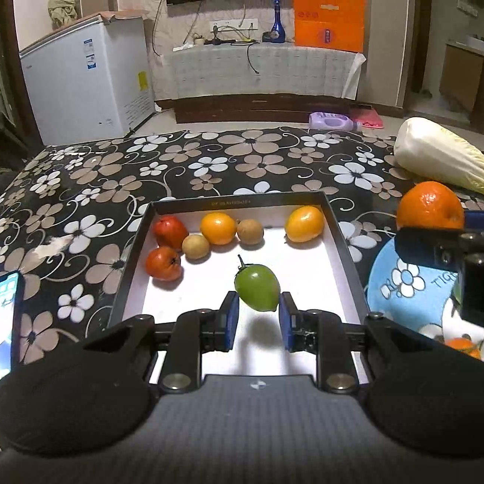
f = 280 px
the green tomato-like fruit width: 0.027 m
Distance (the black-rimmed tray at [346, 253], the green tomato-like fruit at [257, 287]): 0.091 m
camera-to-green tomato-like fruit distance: 0.154 m
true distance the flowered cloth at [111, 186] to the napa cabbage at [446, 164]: 0.486 m
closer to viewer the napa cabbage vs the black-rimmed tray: the black-rimmed tray
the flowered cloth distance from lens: 0.364 m
